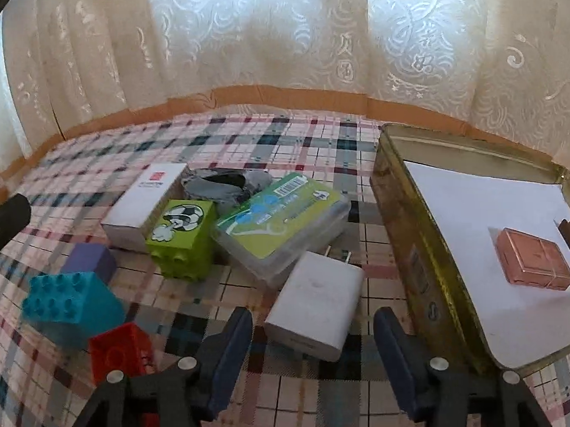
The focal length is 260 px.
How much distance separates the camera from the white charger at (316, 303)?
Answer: approx. 11.8 cm
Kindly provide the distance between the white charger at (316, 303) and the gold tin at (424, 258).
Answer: approx. 5.8 cm
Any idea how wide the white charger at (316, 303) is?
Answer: approx. 3.6 cm
